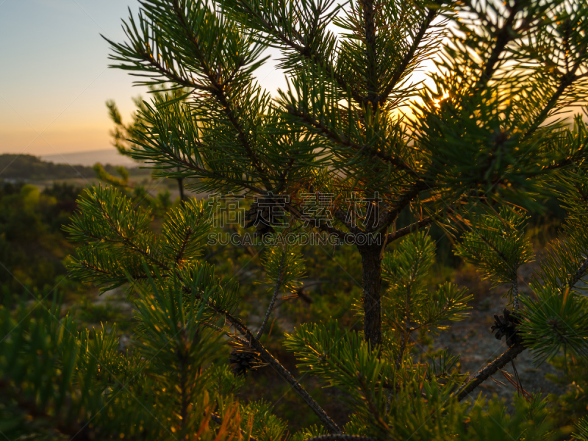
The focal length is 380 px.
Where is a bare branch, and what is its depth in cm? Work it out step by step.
Position in the image: (489, 370)
Endpoints: (456, 396), (522, 345)
Size in the image = √((522 − 456)² + (396 − 345)²) = 83 px
Actual size ≈ 9.8 cm
Distance from the camera = focal length × actual size ÷ size in the image = 380 × 9.8 ÷ 83 = 44.9 cm
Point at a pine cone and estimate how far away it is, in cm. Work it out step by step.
Position in the image: (507, 327)
Endpoints: (504, 308), (512, 345)
Size in the image = √((512 − 504)² + (345 − 308)²) = 38 px
Actual size ≈ 4.7 cm
Distance from the camera = focal length × actual size ÷ size in the image = 380 × 4.7 ÷ 38 = 47.0 cm
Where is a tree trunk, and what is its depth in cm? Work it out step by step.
Position in the image: (372, 292)
Endpoints: (370, 245), (373, 347)
Size in the image = √((373 − 370)² + (347 − 245)²) = 102 px
Actual size ≈ 14.0 cm
Distance from the camera = focal length × actual size ÷ size in the image = 380 × 14.0 ÷ 102 = 52.2 cm
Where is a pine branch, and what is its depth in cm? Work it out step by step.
Position in the image: (273, 364)
Endpoints: (188, 287), (341, 431)
Size in the image = √((341 − 188)² + (431 − 287)²) = 210 px
Actual size ≈ 26.2 cm
Distance from the camera = focal length × actual size ÷ size in the image = 380 × 26.2 ÷ 210 = 47.4 cm
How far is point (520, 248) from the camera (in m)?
0.532
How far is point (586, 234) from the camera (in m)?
0.462
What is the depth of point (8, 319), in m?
0.214
